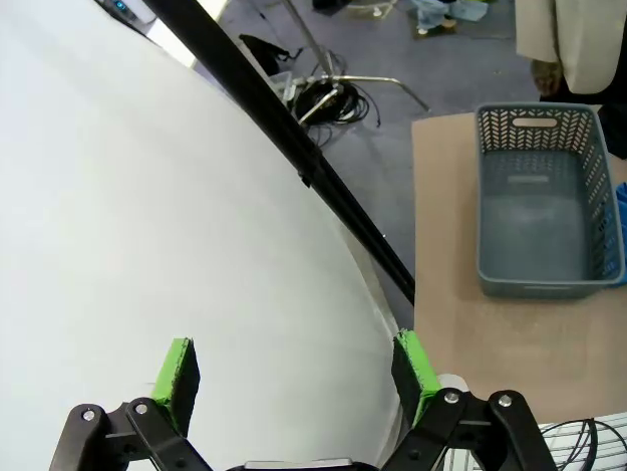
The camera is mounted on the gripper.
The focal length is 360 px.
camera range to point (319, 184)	51cm
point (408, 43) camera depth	203cm
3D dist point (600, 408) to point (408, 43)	222cm
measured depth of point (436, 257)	61cm
